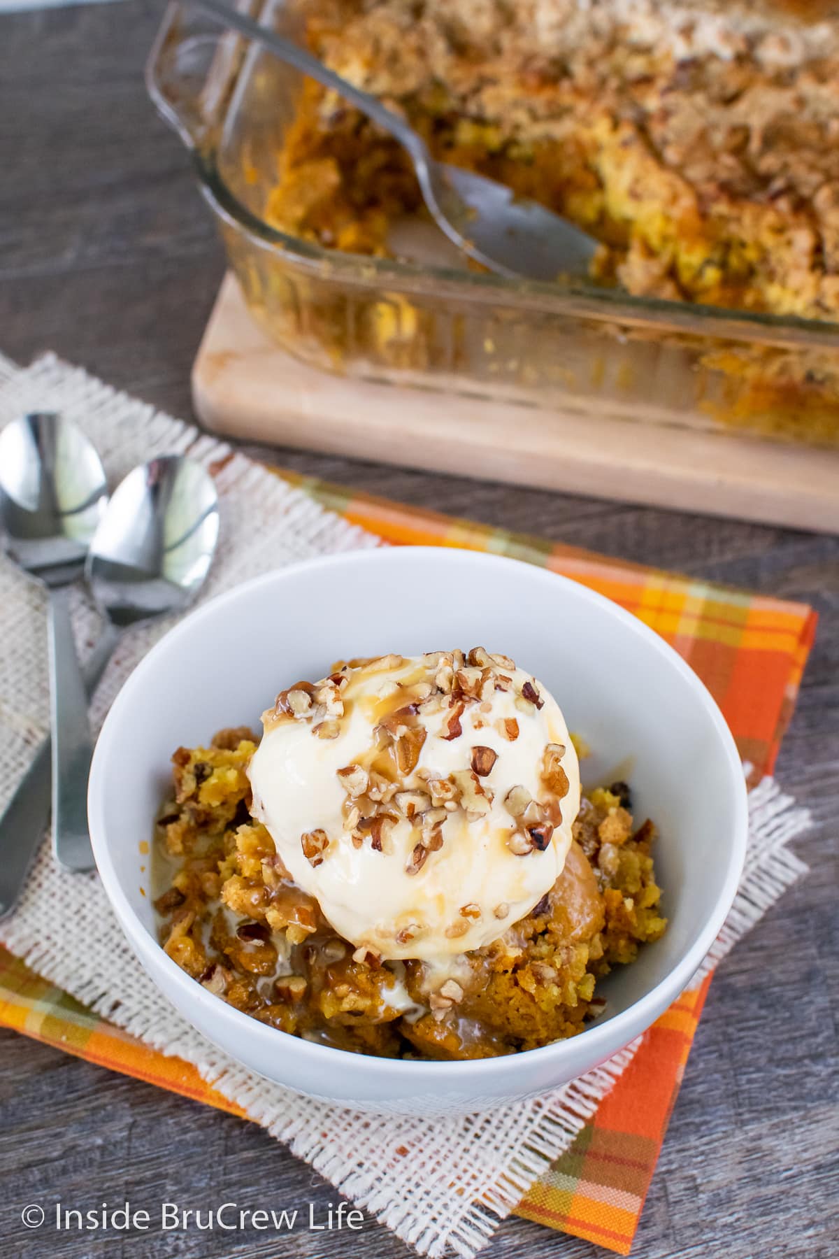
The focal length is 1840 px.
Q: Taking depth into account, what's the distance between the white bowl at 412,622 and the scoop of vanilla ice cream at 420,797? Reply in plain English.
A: The white bowl at 412,622 and the scoop of vanilla ice cream at 420,797 sit about 7.2 cm from each other.
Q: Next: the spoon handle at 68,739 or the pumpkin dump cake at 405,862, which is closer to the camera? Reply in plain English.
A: Checking the spoon handle at 68,739 against the pumpkin dump cake at 405,862, the one with less depth is the pumpkin dump cake.
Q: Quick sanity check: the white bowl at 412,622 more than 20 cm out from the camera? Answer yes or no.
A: yes
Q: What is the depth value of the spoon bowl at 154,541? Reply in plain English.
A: The spoon bowl at 154,541 sits 49.6 cm from the camera.
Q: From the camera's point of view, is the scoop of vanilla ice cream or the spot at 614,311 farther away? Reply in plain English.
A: Of the spot at 614,311 and the scoop of vanilla ice cream, the more remote from the camera is the spot at 614,311.
